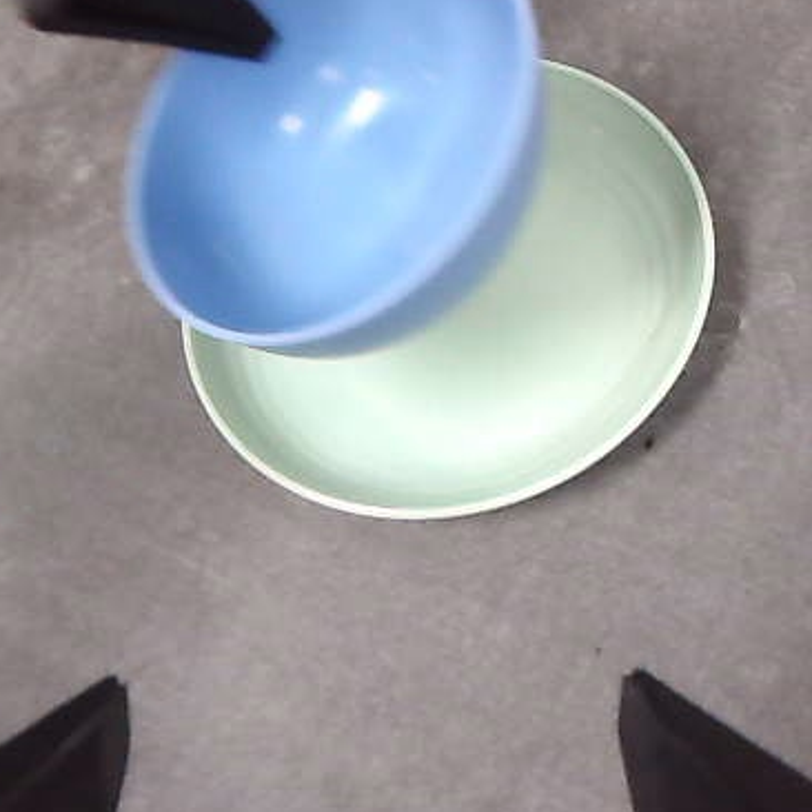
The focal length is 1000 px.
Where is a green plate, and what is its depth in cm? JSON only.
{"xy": [471, 415], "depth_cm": 37.3}
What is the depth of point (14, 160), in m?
0.483
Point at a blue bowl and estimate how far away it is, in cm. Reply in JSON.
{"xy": [333, 187], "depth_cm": 34.8}
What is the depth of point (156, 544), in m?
0.387
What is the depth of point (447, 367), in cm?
38.2
